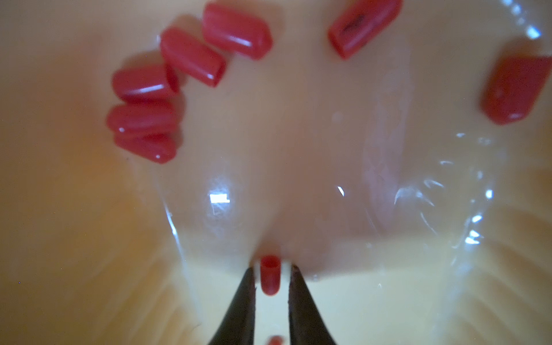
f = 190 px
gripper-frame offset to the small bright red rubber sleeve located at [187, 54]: 0.9 inches to the left, 3.6 inches up, 0.0 inches back
